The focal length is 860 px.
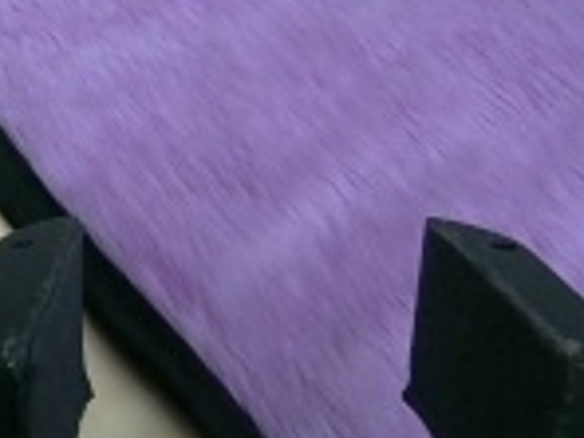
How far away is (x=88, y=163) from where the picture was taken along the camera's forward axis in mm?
163

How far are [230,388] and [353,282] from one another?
0.032 meters

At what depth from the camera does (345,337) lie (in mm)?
155

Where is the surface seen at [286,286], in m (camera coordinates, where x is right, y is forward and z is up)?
(-0.002, 0.158, -0.012)

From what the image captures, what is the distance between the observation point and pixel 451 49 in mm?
201

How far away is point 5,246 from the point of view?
9.2cm

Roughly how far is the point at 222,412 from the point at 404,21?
4.17 inches

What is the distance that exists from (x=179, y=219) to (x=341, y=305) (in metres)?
0.034

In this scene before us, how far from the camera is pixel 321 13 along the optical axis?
0.651 ft

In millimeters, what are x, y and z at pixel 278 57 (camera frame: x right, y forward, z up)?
(-4, 189, 35)

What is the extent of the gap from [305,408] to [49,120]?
7.5 centimetres

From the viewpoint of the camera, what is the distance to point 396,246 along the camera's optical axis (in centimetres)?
16.8

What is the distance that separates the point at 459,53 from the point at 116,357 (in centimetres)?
10.7

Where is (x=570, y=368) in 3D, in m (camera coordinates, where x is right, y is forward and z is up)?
(0.023, 0.075, -0.013)

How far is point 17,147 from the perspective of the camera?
161 millimetres

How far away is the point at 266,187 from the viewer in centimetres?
16.9

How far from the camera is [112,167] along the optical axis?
0.536 ft
